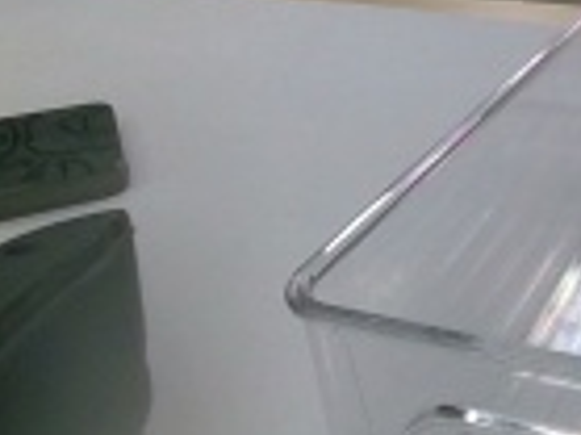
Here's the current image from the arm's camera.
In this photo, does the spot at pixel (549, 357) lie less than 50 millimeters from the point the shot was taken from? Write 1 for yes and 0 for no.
0
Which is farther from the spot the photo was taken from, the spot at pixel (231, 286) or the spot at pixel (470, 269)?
spot at pixel (231, 286)
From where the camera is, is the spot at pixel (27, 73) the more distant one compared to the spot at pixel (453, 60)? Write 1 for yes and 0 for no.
1
